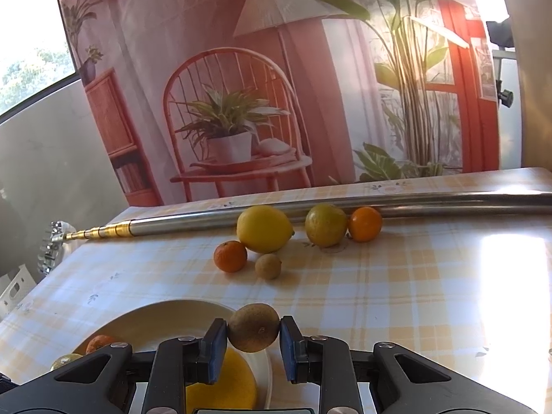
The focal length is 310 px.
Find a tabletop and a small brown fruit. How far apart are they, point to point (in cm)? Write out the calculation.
Tabletop: pixel (411, 294), depth ≈ 24.2 cm
Small brown fruit: pixel (253, 326), depth ≈ 14.1 cm
Offset across the image ≈ 13.7 cm
Depth offset = 24.2 − 14.1 = 10.1 cm
Straight-line distance = √(offset across the image² + depth offset²) = √(13.7² + 10.1²) = 17.0 cm
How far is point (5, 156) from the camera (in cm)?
105.0
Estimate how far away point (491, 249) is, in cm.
24.9
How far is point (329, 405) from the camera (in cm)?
6.1
